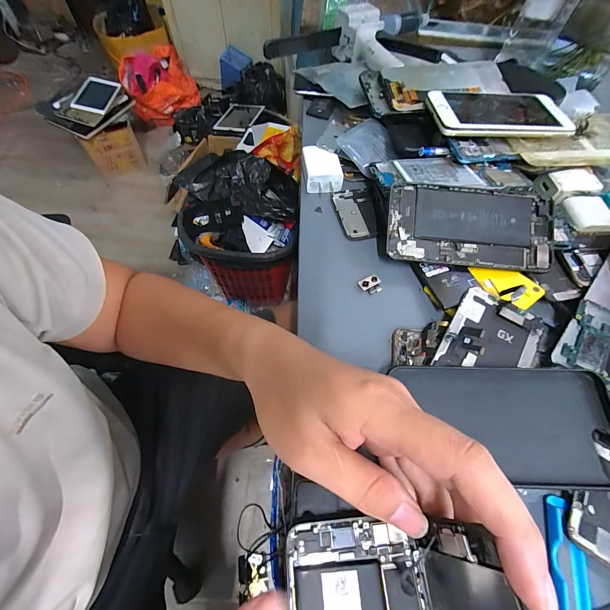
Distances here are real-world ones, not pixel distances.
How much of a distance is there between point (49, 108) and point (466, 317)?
1.651 metres

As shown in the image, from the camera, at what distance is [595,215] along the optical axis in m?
0.306

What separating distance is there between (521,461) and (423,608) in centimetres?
11.3

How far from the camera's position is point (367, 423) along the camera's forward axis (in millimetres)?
147

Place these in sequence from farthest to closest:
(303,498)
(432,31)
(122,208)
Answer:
1. (122,208)
2. (432,31)
3. (303,498)

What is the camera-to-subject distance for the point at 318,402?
0.160 meters

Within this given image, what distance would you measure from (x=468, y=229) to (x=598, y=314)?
12.6cm

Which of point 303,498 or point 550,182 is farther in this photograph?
point 550,182

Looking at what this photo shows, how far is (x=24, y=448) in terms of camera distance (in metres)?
0.220

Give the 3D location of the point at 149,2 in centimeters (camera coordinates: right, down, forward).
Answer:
(-87.0, -169.7, 169.5)

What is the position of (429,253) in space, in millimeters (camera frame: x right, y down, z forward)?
(117, -49, 283)

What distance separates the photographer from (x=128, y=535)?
342mm

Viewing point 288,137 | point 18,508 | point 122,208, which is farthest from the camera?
point 122,208

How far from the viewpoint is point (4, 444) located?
8.17 inches

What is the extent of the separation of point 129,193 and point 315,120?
129.9 centimetres

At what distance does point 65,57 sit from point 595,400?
2.833m

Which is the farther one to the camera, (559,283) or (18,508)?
(559,283)

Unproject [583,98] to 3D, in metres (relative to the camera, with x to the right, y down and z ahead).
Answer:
(0.395, -0.292, 0.428)

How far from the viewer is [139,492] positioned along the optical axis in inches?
14.90

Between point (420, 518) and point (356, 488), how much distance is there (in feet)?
0.131

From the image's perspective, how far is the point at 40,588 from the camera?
0.813ft

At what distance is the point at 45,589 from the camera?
0.822ft
